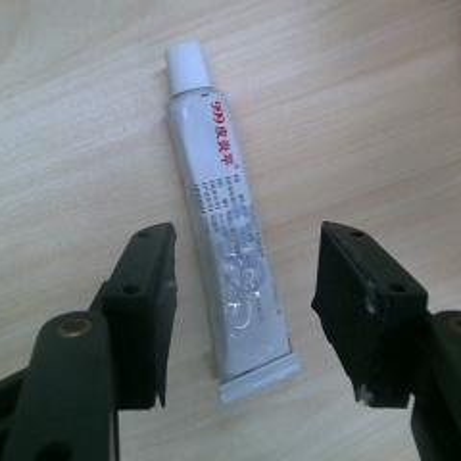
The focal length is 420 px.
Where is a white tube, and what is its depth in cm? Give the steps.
Location: (227, 241)
Opposite edges: (195, 44), (261, 387)
Size in the image = √((261 - 195)² + (387 - 44)²) = 349 px
Real size ≈ 12.6 cm
Depth = focal length · real size / size in the image = 420 · 12.6 / 349 = 15.2 cm
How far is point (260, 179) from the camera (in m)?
0.163
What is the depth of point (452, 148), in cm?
17.3
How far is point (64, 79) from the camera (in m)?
0.149
